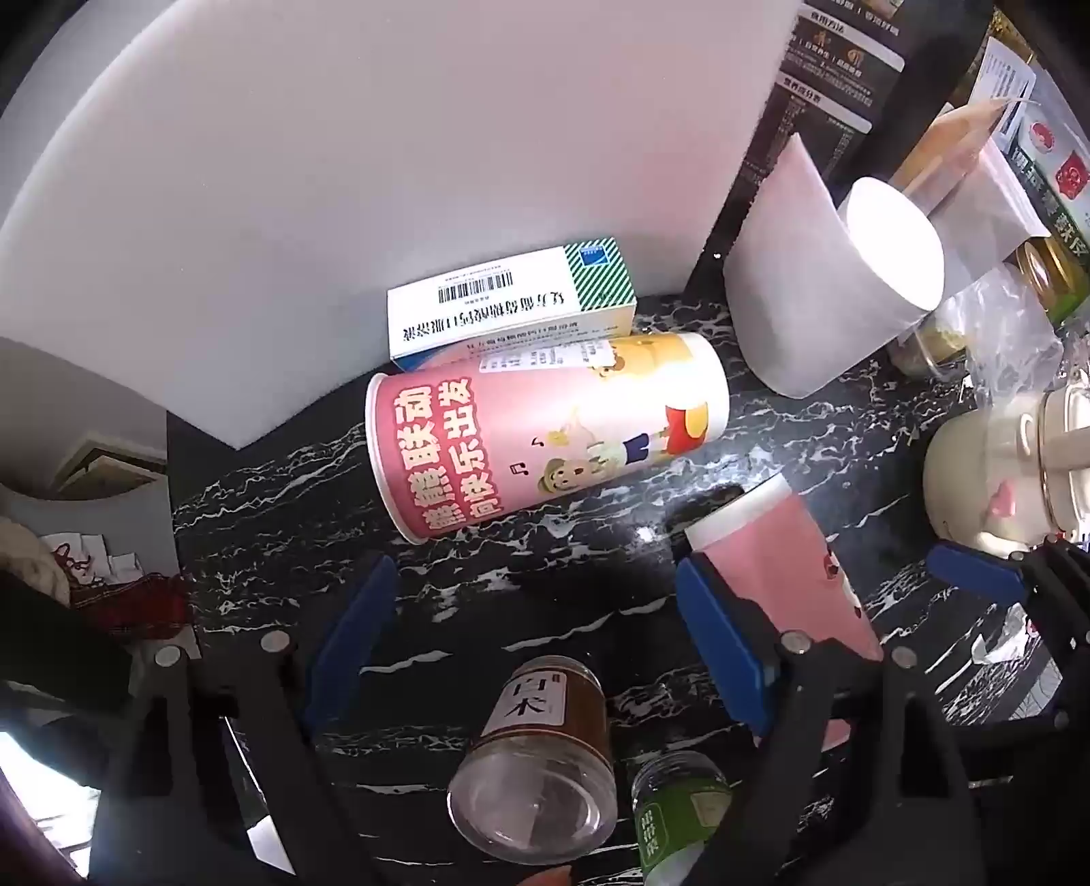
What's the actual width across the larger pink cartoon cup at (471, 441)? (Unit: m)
0.069 m
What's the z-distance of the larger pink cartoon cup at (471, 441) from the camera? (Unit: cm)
17.4 cm
